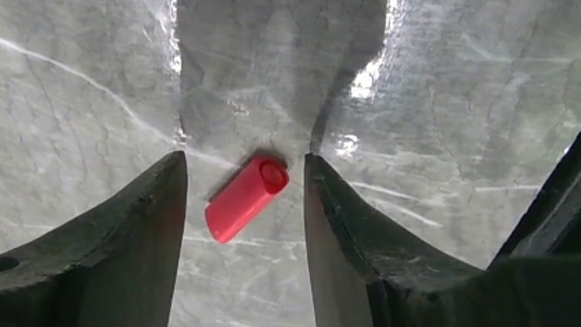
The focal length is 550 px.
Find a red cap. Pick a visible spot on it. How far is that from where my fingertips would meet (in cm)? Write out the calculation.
Where the fingertips would meet: at (242, 169), depth ≈ 14.9 cm
Red cap: at (262, 179), depth ≈ 15.3 cm
Ahead = object depth - fingertip depth = 15.3 - 14.9 = 0.4 cm
Right of the fingertips ≈ 0.5 cm
Down from the fingertips ≈ 0.3 cm
Straight-line distance = sqrt(ahead^2 + right^2 + down^2) = sqrt(0.4^2 + 0.5^2 + 0.3^2) = 0.7 cm
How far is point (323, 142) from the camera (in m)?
0.151
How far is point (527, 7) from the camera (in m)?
0.118
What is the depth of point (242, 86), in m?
0.140
